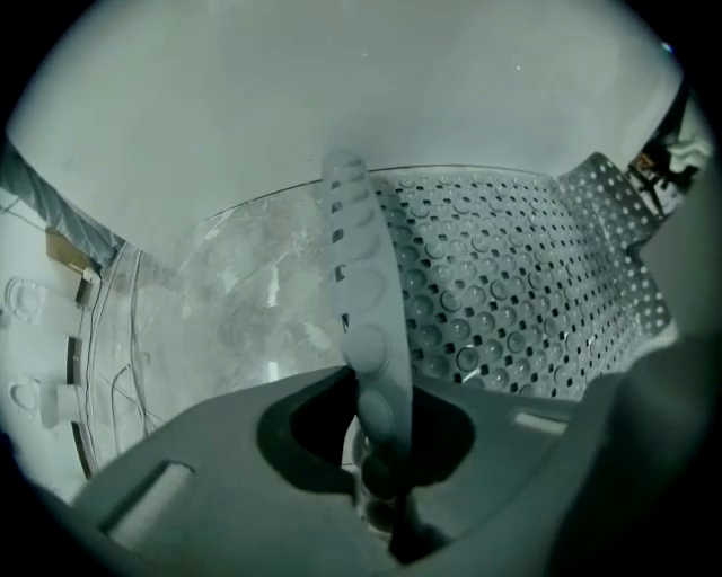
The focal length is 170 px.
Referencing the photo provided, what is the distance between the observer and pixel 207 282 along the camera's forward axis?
0.184m

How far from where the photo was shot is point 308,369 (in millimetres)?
136

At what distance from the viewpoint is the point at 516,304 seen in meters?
0.134

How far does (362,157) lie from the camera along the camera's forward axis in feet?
0.667

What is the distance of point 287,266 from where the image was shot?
17.6 centimetres

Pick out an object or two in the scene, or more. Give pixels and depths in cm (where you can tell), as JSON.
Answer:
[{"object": "bath mat", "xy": [508, 293], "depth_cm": 13.9}, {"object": "bathtub", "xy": [337, 89]}]

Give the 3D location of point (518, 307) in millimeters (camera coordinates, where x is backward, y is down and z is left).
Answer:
(-133, 23, -157)

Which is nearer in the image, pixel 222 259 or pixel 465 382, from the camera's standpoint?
pixel 465 382

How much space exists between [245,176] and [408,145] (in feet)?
0.767

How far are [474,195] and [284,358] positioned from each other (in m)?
0.292

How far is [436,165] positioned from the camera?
218mm

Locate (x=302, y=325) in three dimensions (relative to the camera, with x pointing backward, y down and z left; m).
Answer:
(-0.151, 0.038, 0.053)

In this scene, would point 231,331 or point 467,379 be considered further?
point 231,331

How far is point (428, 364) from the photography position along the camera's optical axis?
0.128 meters

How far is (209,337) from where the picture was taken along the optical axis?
156mm

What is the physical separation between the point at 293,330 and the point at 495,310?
0.191 m

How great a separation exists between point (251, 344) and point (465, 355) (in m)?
0.201
